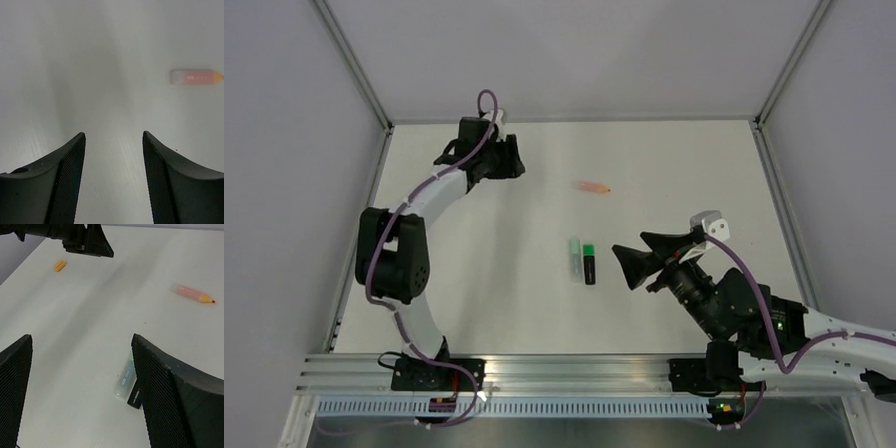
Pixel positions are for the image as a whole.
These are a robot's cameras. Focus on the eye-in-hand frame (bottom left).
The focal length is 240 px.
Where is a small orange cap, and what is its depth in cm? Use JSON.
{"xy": [60, 265], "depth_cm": 77.6}
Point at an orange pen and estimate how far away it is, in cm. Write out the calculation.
Pixel: (192, 293)
Opposite edges: (171, 286), (215, 302)
Apparent span = sqrt((215 - 171)^2 + (302 - 286)^2) = 47 px
True span ≈ 10.4 cm
Distance from the camera = focal length * true span / apparent span = 240 * 10.4 / 47 = 53.1 cm
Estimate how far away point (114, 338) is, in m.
0.54
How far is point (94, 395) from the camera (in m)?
0.47
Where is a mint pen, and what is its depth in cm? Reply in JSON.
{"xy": [124, 379], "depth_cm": 46.9}
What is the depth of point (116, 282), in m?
0.65
